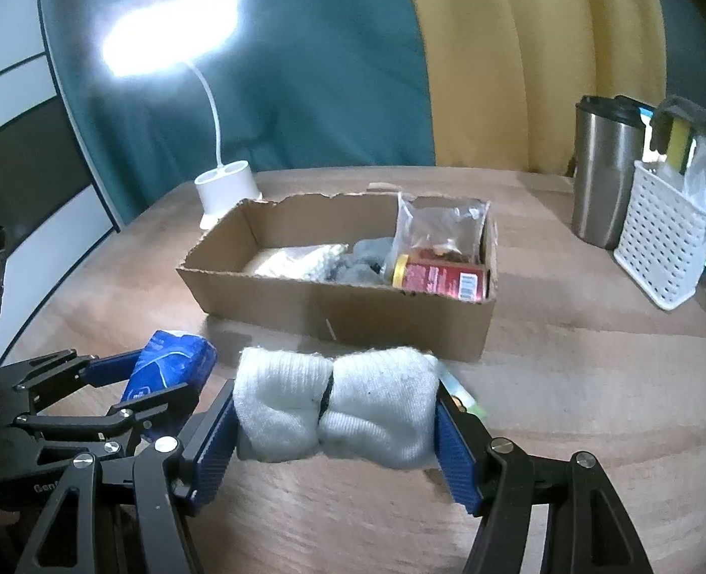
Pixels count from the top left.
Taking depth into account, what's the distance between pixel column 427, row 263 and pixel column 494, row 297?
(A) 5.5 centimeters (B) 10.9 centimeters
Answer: A
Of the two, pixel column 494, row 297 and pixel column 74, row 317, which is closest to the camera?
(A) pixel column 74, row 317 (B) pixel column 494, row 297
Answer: B
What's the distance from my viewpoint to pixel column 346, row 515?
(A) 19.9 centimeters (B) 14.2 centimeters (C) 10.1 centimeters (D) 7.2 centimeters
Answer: B
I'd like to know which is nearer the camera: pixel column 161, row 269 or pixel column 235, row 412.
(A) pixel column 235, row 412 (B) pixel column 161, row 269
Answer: A
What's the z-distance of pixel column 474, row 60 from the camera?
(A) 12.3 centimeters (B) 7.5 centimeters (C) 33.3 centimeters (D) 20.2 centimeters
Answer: C
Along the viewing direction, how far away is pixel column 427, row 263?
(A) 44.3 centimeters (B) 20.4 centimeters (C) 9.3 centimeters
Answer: B
